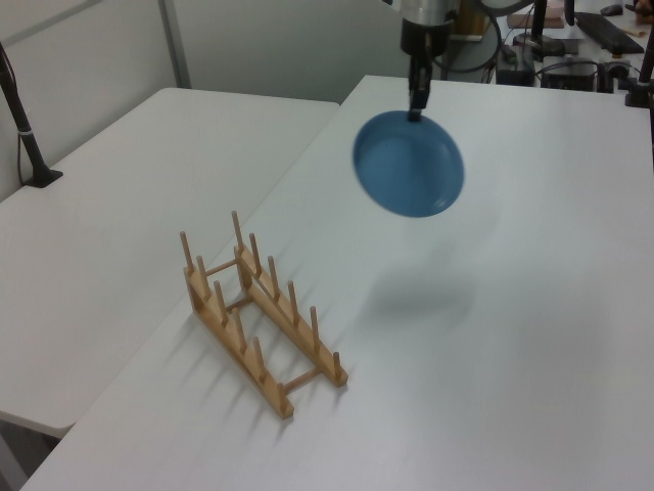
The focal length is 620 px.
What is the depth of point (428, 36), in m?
0.936
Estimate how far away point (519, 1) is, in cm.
78.9
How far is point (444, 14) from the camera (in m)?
0.905
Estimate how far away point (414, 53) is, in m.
0.956
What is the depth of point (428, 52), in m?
0.950
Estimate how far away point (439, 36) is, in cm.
93.5
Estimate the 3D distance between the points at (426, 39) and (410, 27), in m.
0.031
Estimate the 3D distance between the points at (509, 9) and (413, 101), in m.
0.237
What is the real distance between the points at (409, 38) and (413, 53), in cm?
2.4
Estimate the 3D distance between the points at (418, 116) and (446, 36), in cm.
14.8
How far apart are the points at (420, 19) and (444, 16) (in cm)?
3.4
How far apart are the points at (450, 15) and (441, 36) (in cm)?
3.5
